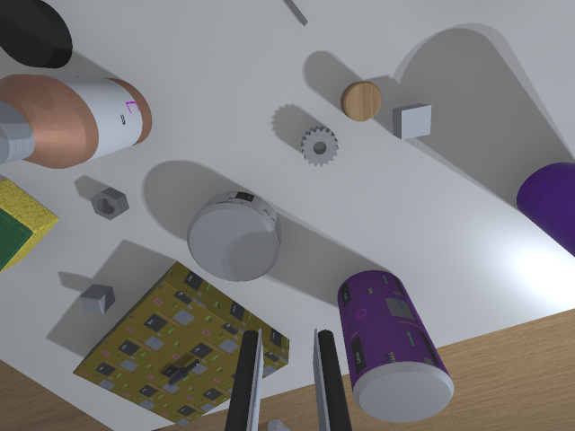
Can you measure the cylinder seen at [361, 101] to the cap seen at [34, 33]?
A) 234 mm
B) 130 mm

A) 234 mm

In terms of depth, which comes first from the camera: pixel [62, 311] or the cap seen at [34, 33]?
A) the cap seen at [34, 33]
B) pixel [62, 311]

A) the cap seen at [34, 33]

From this vantage point, how far off is pixel [27, 343]?
A) 731 mm
B) 1466 mm
C) 365 mm
D) 2939 mm

C) 365 mm

Is pixel [506, 207] more remote from the camera than the cube seen at [411, 120]?
A) Yes
B) No

A) Yes

Depth estimate for the gear seen at [322, 153], please.
A) 207 mm
B) 136 mm

A) 207 mm

